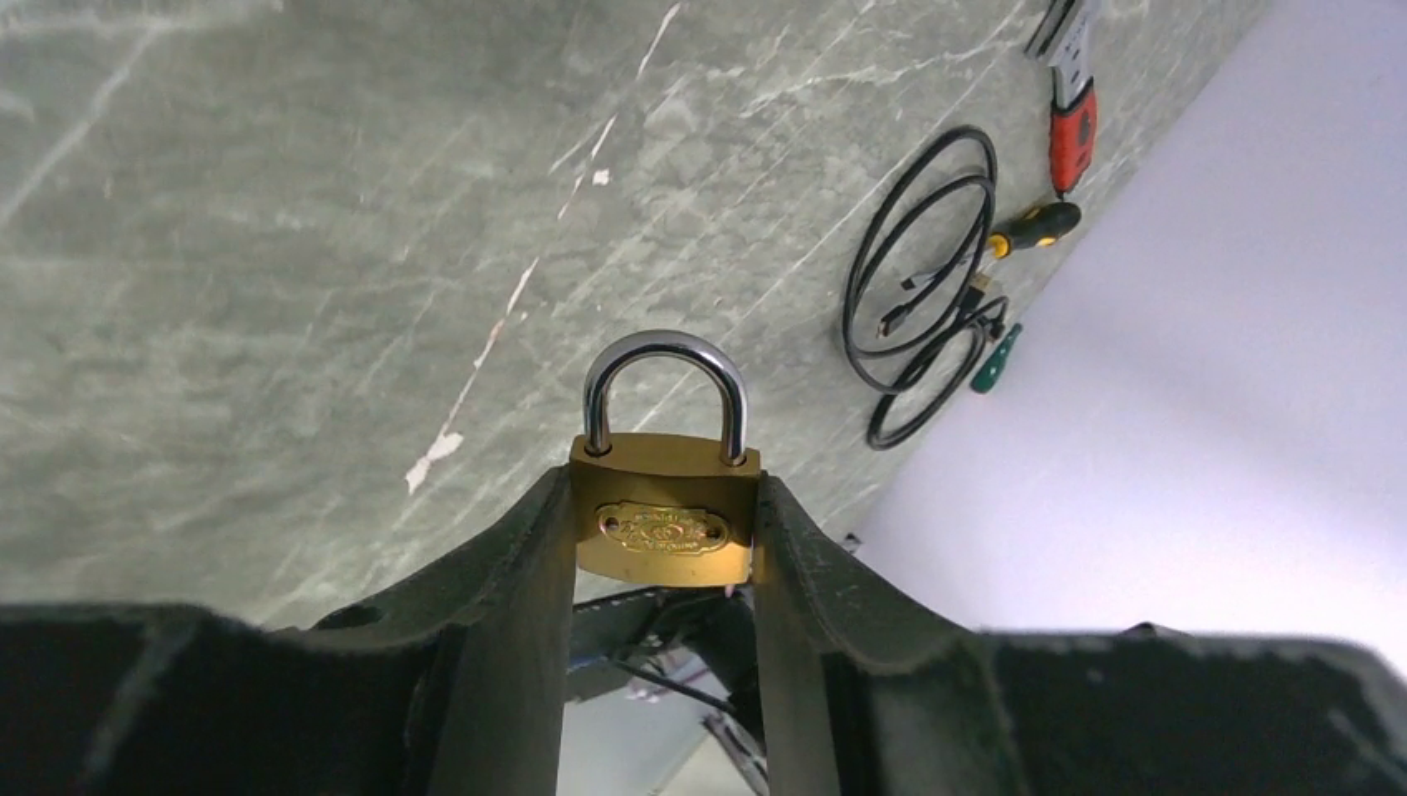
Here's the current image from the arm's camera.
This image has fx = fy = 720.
Looking at the picture, what's the actual width of the padlock at (661, 485)?
Options: 16mm | 11mm | 37mm | 25mm

37mm

In this picture, how far from the camera is the padlock at (661, 485)?
Options: 225mm | 138mm | 368mm

138mm

